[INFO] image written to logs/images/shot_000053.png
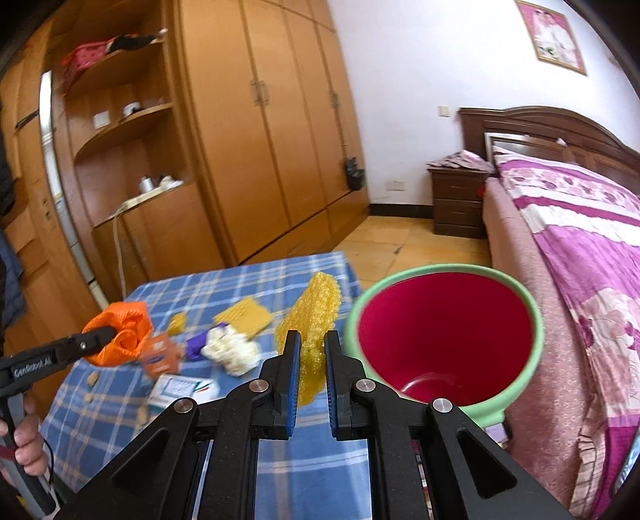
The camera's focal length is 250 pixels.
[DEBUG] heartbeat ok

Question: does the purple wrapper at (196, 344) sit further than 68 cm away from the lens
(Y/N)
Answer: N.

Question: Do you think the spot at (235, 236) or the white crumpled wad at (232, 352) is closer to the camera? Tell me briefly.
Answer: The white crumpled wad at (232, 352) is the nearer one.

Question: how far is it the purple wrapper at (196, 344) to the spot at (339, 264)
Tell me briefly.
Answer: About 29.5 cm apart.

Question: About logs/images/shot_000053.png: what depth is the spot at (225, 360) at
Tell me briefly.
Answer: 26.8 cm or so.

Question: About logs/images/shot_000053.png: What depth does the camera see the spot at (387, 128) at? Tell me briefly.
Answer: Roughly 179.1 cm from the viewpoint.

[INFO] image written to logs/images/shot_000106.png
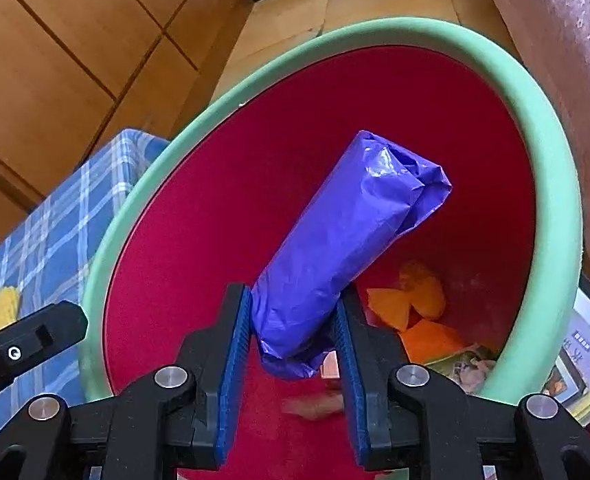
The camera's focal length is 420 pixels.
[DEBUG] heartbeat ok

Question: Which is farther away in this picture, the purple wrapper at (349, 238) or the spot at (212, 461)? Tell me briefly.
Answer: The purple wrapper at (349, 238), I'd say.

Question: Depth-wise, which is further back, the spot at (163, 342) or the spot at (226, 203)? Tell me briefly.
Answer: Farther: the spot at (226, 203)

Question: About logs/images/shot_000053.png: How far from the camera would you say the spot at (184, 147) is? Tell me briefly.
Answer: About 81.8 cm.

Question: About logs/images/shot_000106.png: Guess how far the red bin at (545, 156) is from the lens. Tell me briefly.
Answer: The camera is 11.0 cm from the red bin at (545, 156).

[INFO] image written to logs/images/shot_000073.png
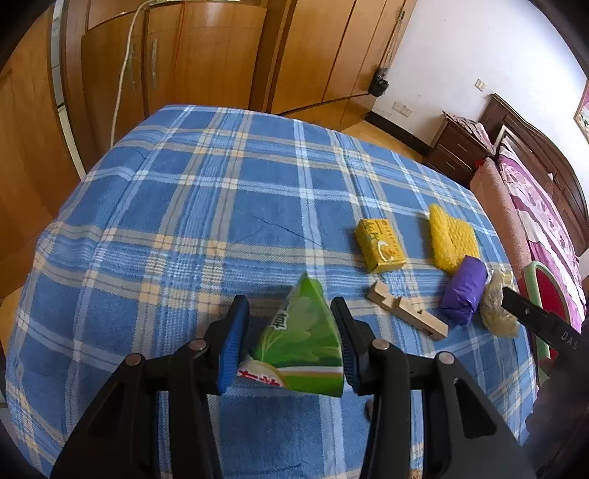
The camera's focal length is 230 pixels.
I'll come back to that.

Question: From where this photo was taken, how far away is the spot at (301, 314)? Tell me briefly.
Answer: That's 8.4 cm.

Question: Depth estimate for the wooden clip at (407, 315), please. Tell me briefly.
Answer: Looks like 13.9 cm.

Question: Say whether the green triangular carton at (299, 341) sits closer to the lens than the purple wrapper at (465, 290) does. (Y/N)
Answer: Y.

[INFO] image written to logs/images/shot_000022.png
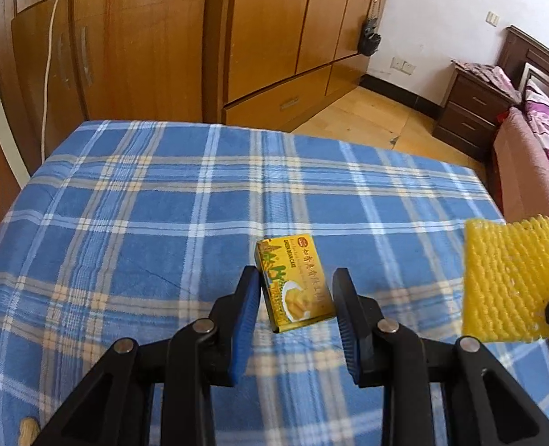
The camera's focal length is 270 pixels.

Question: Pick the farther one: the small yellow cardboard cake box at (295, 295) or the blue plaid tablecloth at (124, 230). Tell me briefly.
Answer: The blue plaid tablecloth sits farther back.

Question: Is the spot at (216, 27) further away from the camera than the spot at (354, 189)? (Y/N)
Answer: Y.

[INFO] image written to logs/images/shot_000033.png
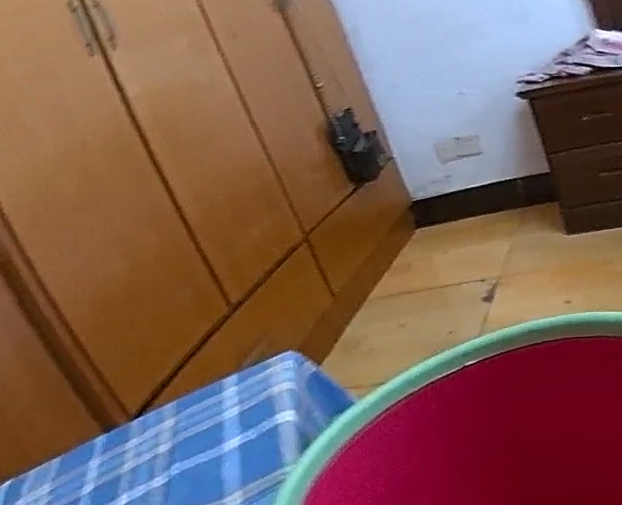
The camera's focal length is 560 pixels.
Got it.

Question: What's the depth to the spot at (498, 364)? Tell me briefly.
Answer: Depth: 31.4 cm.

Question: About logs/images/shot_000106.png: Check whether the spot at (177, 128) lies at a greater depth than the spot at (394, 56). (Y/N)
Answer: Y.

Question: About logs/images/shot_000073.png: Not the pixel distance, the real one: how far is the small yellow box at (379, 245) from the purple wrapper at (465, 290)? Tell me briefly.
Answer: Somewhere around 8.6 cm.

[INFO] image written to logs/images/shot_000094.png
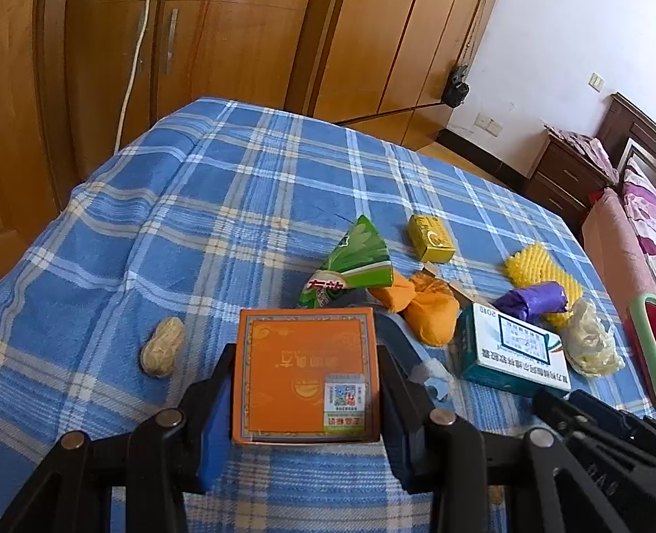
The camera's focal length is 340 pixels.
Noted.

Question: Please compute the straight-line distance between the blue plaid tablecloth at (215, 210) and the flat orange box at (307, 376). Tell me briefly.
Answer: approx 17.1 cm

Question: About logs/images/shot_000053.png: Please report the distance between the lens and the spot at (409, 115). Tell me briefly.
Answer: Its depth is about 163.1 cm.

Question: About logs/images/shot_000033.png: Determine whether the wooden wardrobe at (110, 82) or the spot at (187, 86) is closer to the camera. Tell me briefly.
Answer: The wooden wardrobe at (110, 82) sits closer.

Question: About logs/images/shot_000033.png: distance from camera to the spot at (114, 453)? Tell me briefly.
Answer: Maybe 47.6 cm.

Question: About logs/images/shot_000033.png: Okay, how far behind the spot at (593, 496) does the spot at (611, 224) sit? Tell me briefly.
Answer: Depth difference is 132.7 cm.

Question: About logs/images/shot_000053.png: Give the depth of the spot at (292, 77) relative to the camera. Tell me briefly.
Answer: Roughly 111.8 cm.

